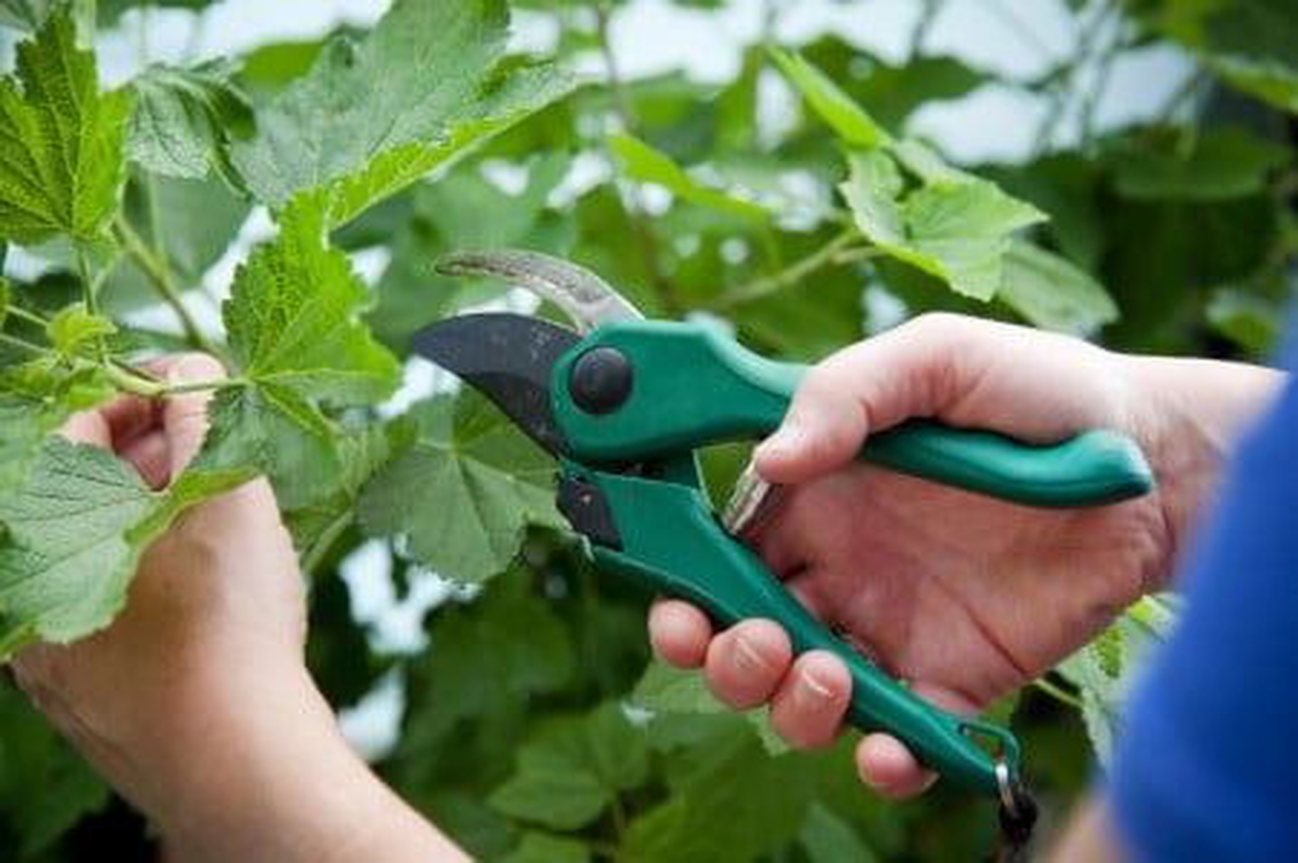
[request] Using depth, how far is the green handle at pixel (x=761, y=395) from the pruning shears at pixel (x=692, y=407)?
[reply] approx 0.8 inches
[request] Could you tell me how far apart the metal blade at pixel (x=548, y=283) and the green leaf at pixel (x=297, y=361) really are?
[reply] Looks like 3.1 inches.
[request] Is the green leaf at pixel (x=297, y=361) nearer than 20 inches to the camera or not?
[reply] No
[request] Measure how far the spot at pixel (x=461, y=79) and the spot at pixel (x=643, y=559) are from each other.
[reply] Straight line: 6.0 inches.
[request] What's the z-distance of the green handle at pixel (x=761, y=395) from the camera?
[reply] 31.7 inches from the camera.
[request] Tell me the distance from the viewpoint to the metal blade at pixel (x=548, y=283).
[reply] I'd say 33.6 inches.
